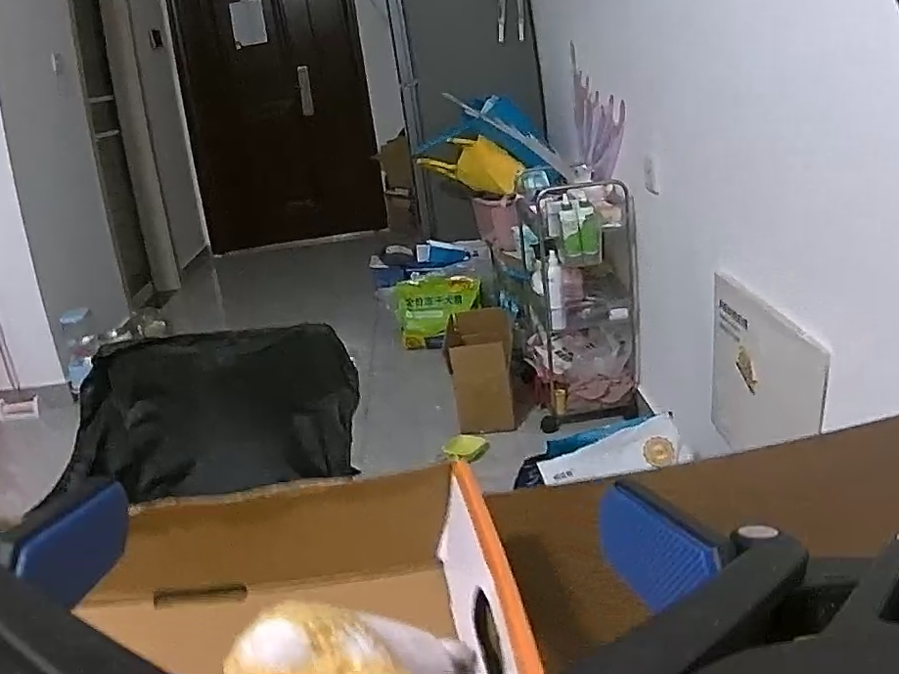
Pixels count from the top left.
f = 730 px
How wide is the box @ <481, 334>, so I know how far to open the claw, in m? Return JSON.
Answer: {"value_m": 0.16}
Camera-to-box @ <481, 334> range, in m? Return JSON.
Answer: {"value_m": 2.10}
